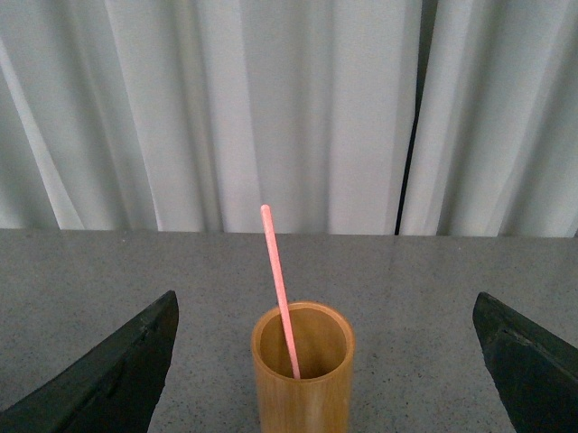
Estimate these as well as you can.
Operator: In its own camera frame, must the tool tip rise or drop to point straight at the cup at (312, 403)?
A. up
B. down
Robot: B.
Operator: The straight pink chopstick at (265, 211) on the left side of the tool?
A. Yes
B. No
Robot: A.
Operator: What forward advance puts the fingertips level with the straight pink chopstick at (265, 211)?
A. 7 cm
B. 19 cm
C. 10 cm
D. 13 cm
Robot: B.
